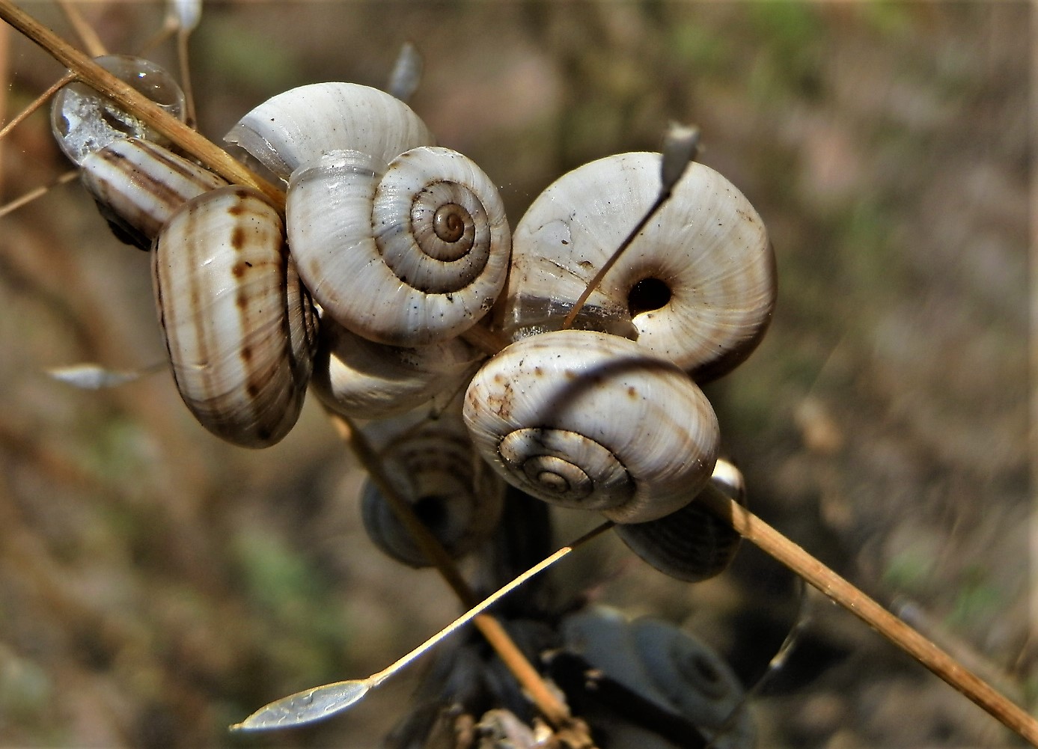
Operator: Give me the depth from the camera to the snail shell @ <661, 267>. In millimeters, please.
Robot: 63mm
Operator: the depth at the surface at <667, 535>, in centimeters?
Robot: 7.2cm
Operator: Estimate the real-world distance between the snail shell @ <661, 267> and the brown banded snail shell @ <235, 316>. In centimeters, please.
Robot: 2.3cm
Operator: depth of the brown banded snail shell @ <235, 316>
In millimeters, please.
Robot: 59mm
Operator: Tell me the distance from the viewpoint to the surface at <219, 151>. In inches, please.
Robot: 2.5in
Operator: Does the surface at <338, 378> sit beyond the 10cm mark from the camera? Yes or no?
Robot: no
